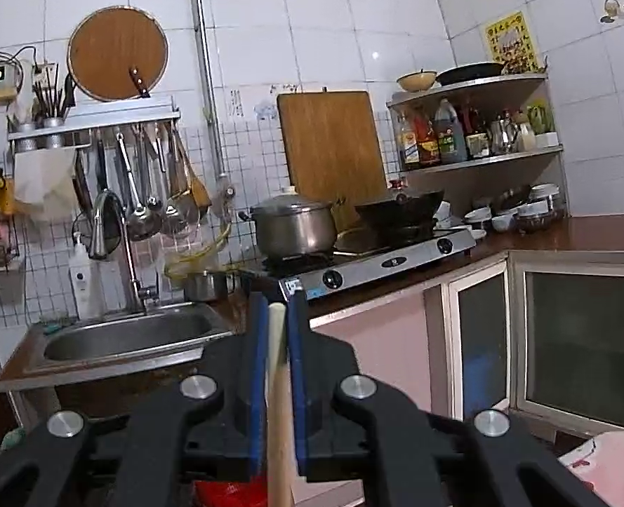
**Question:** depth of the point at (182, 23)
Measure in m. Roughly is fine. Answer in JSON.
**Answer:** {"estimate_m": 1.4}

**Question:** Estimate the distance between the camera and the point at (490, 45). Measure in m. Roughly is fine. Answer in JSON.
**Answer:** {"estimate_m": 1.8}

**Question:** In this picture, how far from the camera is the point at (141, 31), in m? Roughly is fine. Answer in JSON.
**Answer:** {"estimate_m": 1.3}

**Question:** How distant is the point at (602, 245) from the point at (141, 31), in m? Roughly is fine. Answer in JSON.
**Answer:** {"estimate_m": 1.7}

**Question:** Please tell me the depth of the point at (152, 38) as seen from the camera. Measure in m. Roughly is fine. Answer in JSON.
**Answer:** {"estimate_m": 1.4}

**Question:** how far away is the point at (602, 245) from the camera in this shot
Measure in m. Roughly is fine. Answer in JSON.
**Answer:** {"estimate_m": 1.1}

**Question:** Give the depth of the point at (233, 202) relative to the camera. Measure in m. Roughly is fine. Answer in JSON.
**Answer:** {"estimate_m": 1.5}

**Question:** Report the depth value at the point at (5, 73). Measure in m. Roughly is fine. Answer in JSON.
**Answer:** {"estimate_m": 1.1}

